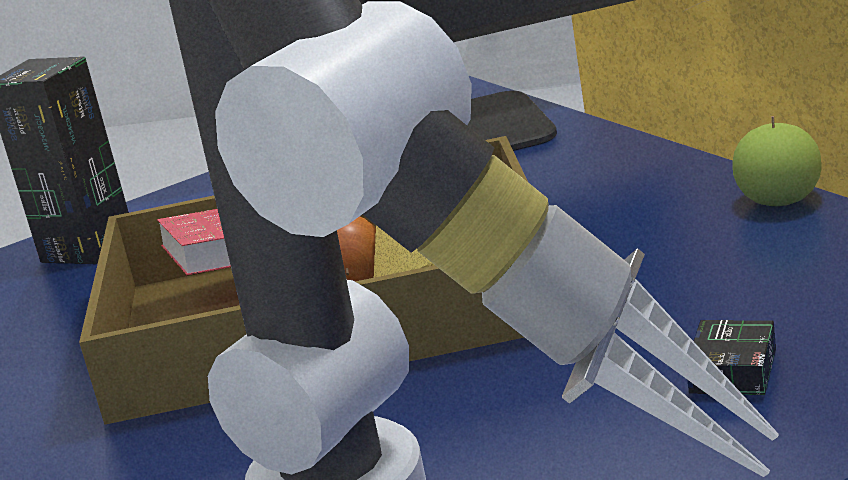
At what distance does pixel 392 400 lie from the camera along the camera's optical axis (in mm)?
1139

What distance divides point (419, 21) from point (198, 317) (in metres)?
0.459

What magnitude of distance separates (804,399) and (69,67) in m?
0.784

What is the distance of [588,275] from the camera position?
763mm

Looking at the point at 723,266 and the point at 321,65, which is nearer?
the point at 321,65

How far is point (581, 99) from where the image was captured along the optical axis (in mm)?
4059

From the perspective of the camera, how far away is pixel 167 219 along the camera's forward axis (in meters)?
1.338

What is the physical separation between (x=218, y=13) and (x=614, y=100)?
1.155 meters

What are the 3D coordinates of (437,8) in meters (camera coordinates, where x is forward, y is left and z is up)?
(1.579, -0.014, 0.246)

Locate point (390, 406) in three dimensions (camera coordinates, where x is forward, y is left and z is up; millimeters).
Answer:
(1131, 25, -127)

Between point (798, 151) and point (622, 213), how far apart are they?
0.569 feet

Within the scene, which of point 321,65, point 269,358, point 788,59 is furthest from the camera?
point 788,59

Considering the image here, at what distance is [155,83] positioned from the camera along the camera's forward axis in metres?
4.497

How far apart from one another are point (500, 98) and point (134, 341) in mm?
671

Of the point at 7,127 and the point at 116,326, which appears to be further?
the point at 7,127

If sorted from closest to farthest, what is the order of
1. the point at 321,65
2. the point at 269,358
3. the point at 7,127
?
the point at 321,65
the point at 269,358
the point at 7,127

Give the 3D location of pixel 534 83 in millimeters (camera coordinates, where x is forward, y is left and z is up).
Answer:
(2864, -213, 301)

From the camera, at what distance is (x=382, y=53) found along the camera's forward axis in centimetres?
74.0

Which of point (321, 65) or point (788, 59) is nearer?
point (321, 65)

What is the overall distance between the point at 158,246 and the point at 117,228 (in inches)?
1.70

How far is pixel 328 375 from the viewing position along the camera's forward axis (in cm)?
93.1

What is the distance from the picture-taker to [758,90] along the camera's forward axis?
1641 mm

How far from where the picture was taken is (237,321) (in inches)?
45.71
